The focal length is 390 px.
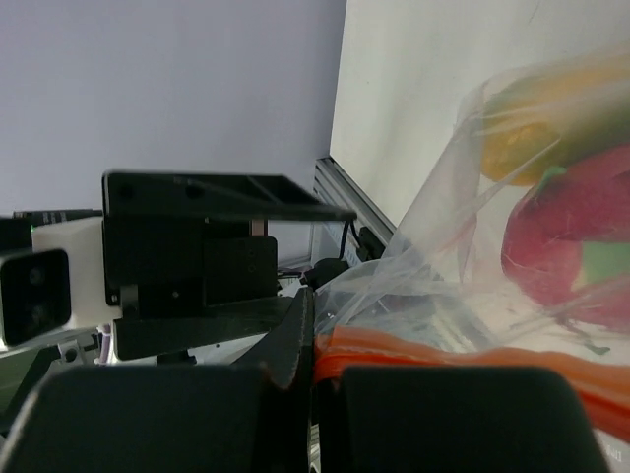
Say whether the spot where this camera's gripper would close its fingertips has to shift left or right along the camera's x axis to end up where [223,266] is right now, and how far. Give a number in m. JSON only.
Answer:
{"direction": "left", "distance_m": 0.049}

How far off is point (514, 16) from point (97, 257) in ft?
1.278

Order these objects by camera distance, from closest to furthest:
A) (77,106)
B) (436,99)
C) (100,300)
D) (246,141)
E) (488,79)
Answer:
(100,300)
(488,79)
(436,99)
(77,106)
(246,141)

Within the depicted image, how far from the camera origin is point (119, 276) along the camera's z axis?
7.29 inches

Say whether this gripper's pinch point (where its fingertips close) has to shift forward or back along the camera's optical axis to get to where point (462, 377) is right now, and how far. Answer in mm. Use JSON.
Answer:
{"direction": "back", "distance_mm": 116}

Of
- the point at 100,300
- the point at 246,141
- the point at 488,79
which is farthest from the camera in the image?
the point at 246,141

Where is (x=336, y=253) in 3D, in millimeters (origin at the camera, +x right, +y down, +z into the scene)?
(37, 28, 835)

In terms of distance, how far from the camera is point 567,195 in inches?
9.98

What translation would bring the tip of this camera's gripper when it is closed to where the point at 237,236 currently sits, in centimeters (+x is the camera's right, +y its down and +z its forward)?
(-4.2, -2.2, 5.9)

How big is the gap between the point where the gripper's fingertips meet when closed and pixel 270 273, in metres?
0.072

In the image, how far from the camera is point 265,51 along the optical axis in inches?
24.92

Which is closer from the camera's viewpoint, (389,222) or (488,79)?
(488,79)

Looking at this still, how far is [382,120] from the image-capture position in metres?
0.570

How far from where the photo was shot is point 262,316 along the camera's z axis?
0.639 feet

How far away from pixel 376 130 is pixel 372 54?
10.7cm

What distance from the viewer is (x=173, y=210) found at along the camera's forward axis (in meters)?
0.187

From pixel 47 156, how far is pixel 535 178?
0.663m

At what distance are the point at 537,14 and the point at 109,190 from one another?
364 millimetres

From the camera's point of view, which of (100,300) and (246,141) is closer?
(100,300)

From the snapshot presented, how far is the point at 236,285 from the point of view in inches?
8.24

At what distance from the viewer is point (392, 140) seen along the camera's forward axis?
22.06 inches

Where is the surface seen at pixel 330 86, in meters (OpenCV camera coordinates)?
(0.021, -0.290, 0.722)

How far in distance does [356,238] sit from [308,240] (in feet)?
0.905

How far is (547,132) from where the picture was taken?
0.271 metres

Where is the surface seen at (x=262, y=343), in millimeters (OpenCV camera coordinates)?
(-13, 23, 88)

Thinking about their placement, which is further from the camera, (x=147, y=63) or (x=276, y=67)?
(x=276, y=67)

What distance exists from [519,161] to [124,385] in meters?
0.306
